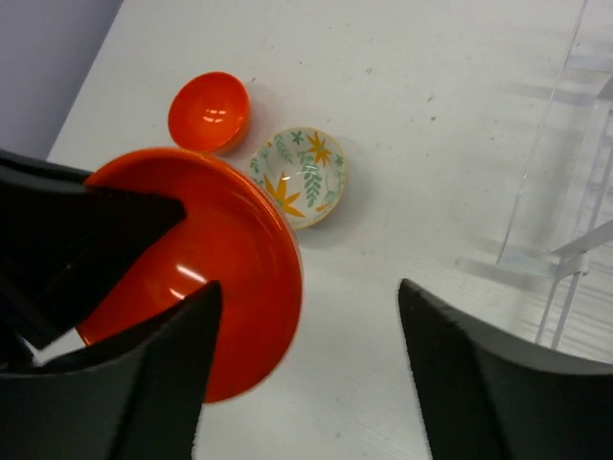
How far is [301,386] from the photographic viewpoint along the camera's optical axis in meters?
0.418

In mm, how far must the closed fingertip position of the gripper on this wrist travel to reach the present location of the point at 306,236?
307

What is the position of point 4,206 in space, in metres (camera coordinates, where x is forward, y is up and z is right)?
(0.124, 0.010, -0.103)

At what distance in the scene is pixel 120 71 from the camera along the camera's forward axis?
1.980 feet

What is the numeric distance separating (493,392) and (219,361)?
13.5cm

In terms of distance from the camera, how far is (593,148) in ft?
1.291

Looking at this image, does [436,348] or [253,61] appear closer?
[436,348]

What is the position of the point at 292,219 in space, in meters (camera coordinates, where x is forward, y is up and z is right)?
(0.450, 0.019, -0.026)

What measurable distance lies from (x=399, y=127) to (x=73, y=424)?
0.451 m

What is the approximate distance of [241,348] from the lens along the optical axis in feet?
0.591

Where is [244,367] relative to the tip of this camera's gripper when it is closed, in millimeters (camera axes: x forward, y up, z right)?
(19, -41, -30)

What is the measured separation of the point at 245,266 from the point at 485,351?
0.144 metres

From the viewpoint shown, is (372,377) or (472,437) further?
(372,377)

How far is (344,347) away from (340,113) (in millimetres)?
287

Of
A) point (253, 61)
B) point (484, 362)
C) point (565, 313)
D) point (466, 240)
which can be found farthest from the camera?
point (253, 61)

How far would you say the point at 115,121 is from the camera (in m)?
0.582

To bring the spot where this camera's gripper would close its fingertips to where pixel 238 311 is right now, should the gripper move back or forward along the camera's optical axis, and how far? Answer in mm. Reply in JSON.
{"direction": "forward", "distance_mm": 49}

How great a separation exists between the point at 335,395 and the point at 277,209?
0.323 meters

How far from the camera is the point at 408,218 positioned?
42.8cm

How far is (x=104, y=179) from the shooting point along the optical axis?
155 millimetres

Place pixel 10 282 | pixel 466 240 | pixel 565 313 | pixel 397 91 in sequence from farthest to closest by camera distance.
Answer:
pixel 397 91 → pixel 466 240 → pixel 565 313 → pixel 10 282

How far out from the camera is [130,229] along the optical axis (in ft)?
0.553

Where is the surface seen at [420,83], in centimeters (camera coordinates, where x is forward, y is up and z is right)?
(46.1, 18.7, 13.1)

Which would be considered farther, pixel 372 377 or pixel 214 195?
pixel 372 377

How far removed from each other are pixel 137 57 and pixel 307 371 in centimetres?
55.1

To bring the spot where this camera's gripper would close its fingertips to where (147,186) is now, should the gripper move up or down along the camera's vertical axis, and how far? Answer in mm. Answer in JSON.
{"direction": "up", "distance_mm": 40}

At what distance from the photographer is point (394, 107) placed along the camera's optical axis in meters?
0.463
